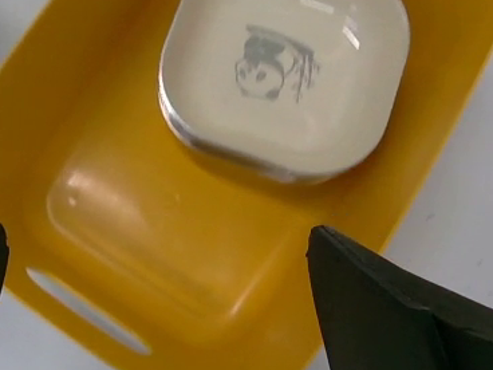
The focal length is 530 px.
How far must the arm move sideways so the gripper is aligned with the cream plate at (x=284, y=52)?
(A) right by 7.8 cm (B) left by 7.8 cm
A
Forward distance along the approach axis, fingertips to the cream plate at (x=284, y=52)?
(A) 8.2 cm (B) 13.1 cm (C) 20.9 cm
C
